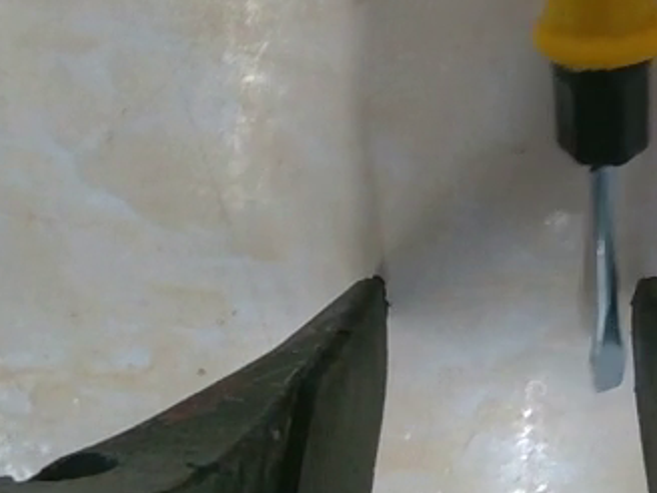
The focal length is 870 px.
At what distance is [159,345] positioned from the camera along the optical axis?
16.9 cm

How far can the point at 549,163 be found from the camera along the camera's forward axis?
0.446ft

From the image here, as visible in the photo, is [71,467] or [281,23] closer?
[71,467]

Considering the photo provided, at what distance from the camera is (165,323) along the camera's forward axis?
165 mm

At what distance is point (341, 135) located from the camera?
139 millimetres

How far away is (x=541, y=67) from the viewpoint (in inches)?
5.01

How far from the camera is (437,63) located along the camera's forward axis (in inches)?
5.10

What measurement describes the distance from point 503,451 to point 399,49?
0.086 m

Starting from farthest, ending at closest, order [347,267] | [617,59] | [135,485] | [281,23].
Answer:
[347,267] > [281,23] > [617,59] > [135,485]

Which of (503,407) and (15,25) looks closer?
(15,25)

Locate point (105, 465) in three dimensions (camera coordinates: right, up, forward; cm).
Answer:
(-1.8, -1.8, 8.0)

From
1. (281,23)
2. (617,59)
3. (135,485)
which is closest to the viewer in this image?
(135,485)

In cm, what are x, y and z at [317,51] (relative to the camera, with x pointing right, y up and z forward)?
(-0.1, 2.9, 13.2)

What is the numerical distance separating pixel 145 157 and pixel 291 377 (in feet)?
0.195

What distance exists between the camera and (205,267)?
157 mm

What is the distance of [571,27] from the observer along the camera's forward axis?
0.110 m

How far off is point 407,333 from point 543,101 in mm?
51

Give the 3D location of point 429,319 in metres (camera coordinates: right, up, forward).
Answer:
(0.018, -0.013, 0.157)

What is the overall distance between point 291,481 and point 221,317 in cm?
7.6

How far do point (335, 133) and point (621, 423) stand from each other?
0.081 meters

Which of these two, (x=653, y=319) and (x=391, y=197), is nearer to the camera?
(x=653, y=319)

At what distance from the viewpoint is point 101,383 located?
175 mm
